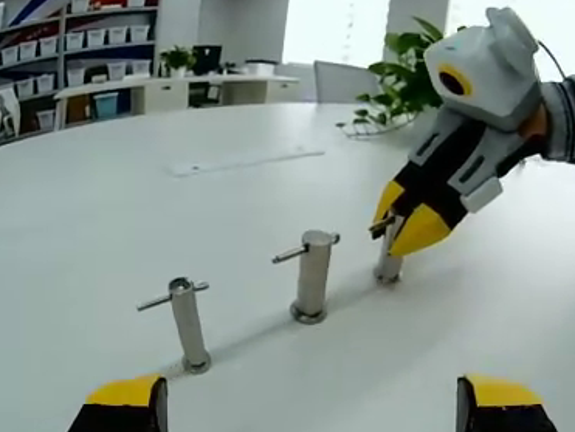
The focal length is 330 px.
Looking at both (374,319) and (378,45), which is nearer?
(374,319)

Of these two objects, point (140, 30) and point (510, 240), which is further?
point (140, 30)

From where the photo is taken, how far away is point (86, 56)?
3756mm

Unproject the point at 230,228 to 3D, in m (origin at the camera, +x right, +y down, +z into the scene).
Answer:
(-0.060, 0.013, 0.338)

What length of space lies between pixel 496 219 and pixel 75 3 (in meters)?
5.484

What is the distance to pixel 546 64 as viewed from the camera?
1.632 metres

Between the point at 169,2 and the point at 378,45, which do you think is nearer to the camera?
the point at 378,45

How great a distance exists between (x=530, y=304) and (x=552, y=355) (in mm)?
70

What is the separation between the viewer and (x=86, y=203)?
0.368m

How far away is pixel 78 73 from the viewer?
3.777 m

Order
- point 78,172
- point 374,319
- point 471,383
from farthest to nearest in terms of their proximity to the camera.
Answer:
point 78,172
point 374,319
point 471,383

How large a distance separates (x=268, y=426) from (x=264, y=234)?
0.205 meters

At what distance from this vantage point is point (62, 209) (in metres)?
0.350

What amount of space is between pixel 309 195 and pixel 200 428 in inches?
12.86

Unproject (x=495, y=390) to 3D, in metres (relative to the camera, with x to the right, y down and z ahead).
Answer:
(0.066, 0.055, 0.078)

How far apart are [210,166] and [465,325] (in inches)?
16.64

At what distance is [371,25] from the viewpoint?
2941 mm

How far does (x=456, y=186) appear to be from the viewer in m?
0.211

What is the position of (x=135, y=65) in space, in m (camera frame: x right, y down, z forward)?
(-2.297, -2.287, 4.207)

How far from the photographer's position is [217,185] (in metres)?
0.442

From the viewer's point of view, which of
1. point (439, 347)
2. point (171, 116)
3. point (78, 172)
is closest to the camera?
point (439, 347)

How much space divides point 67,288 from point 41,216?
17.9 centimetres

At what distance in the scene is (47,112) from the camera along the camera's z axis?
3606 millimetres
